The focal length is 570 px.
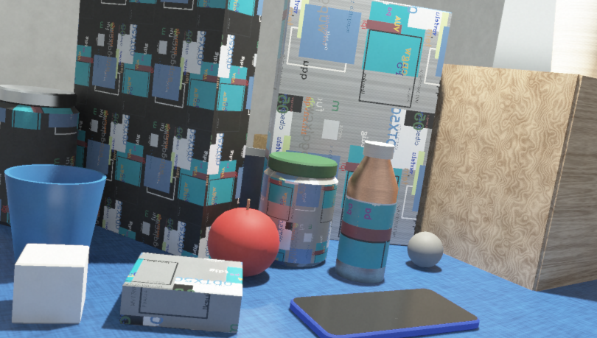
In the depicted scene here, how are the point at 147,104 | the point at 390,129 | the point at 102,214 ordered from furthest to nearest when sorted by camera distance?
the point at 390,129 > the point at 102,214 > the point at 147,104

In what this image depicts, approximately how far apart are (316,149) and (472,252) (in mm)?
221

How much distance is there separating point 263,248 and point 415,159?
0.879 ft

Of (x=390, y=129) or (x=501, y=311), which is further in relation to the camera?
(x=390, y=129)

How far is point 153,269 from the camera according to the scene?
44.0cm

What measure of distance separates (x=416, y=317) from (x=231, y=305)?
6.26 inches

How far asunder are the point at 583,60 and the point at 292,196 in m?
0.404

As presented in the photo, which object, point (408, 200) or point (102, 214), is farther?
point (408, 200)

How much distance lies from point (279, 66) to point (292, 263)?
23.7 centimetres

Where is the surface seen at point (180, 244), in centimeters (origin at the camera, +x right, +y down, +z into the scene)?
(-11.6, 7.5, 56.1)

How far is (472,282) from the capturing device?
60.8 centimetres

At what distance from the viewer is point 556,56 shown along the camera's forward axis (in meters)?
0.709

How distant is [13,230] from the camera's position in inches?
18.59

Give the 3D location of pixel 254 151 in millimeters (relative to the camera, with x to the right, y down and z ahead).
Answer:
(-62, -25, 798)

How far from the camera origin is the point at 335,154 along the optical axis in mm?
678

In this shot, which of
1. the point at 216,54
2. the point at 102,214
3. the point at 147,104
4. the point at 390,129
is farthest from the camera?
the point at 390,129

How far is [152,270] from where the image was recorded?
43.7 centimetres

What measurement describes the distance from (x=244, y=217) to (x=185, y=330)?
13.1 cm

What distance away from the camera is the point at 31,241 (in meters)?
0.465

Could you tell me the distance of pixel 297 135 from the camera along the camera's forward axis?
666 millimetres

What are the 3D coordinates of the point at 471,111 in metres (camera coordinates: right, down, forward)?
(0.206, -0.068, 0.674)

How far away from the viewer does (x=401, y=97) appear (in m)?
0.678

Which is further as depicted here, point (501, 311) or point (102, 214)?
point (102, 214)
